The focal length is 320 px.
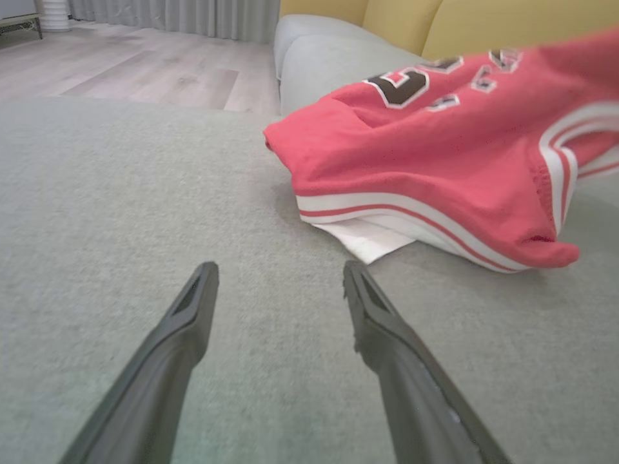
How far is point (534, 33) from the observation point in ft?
2.907

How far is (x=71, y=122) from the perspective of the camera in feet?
0.920

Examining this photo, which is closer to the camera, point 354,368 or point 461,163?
point 354,368

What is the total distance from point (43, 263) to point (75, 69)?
206.2cm

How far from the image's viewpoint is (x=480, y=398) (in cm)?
14.2

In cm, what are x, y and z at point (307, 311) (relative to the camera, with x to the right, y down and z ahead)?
(-0.1, 4.0, 15.6)

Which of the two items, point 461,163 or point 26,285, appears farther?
point 461,163

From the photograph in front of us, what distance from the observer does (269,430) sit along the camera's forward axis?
115 mm

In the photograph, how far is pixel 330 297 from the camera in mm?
165

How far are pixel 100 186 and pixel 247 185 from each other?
10.0 cm

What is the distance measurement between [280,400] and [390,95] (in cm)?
20.9

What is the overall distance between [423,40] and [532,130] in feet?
5.177

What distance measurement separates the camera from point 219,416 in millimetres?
115

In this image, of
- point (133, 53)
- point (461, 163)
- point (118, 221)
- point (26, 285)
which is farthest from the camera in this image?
point (133, 53)

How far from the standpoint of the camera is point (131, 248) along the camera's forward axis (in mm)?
164

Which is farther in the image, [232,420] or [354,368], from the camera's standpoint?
[354,368]

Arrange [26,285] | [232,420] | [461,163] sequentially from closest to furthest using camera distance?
1. [232,420]
2. [26,285]
3. [461,163]

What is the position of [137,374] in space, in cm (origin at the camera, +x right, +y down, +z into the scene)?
(-3.6, 3.0, 6.2)

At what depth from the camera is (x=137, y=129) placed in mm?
284

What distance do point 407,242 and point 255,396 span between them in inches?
5.18

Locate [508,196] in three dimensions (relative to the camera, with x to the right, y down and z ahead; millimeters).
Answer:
(110, -19, 186)

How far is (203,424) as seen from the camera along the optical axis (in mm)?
112

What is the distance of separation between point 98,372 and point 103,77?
1.992 meters
